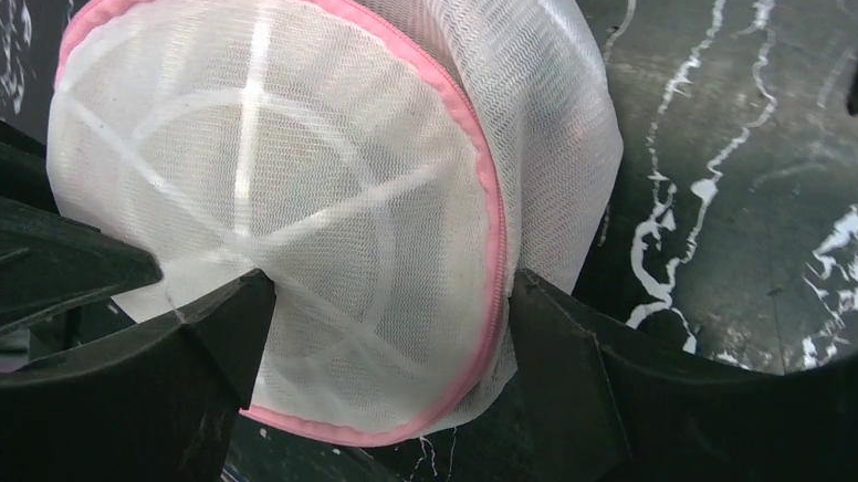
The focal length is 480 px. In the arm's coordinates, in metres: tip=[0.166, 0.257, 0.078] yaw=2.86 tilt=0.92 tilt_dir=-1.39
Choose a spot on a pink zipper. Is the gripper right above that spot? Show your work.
Pink zipper: at (494, 222)
Where the gripper would land: (386, 278)
Error right in the image ≈ 0.034 m
Error up in the image ≈ 0.018 m
Image right, in the arm's axes = (cos(yaw), sin(yaw)) = (cos(2.86), sin(2.86)) = (-0.961, 0.278)
Image up, in the arm's axes = (-sin(yaw), cos(yaw)) = (-0.278, -0.961)
Move = error right · image right + error up · image up = 0.034 · (-0.961, 0.278) + 0.018 · (-0.278, -0.961) = (-0.038, -0.008) m
Target = tip + move = (0.166, 0.257) + (-0.038, -0.008) = (0.128, 0.249) m
Distance to move = √((-0.038)² + (-0.008)²) = 0.039 m
Lined up (within 0.02 m)? 0.039 ≥ 0.02, so no
